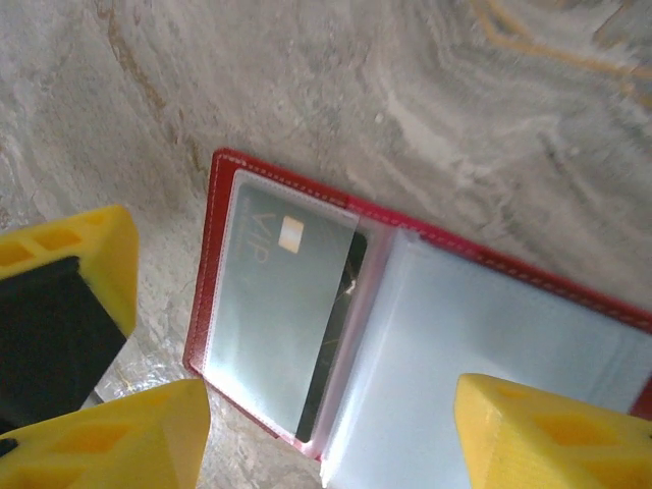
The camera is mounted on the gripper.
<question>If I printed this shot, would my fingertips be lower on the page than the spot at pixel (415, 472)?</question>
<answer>no</answer>
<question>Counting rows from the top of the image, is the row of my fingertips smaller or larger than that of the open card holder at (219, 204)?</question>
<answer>larger</answer>
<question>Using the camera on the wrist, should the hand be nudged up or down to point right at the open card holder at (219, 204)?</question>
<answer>up</answer>
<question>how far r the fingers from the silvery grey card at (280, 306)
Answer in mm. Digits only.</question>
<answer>67</answer>
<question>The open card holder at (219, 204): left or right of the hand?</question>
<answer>left</answer>
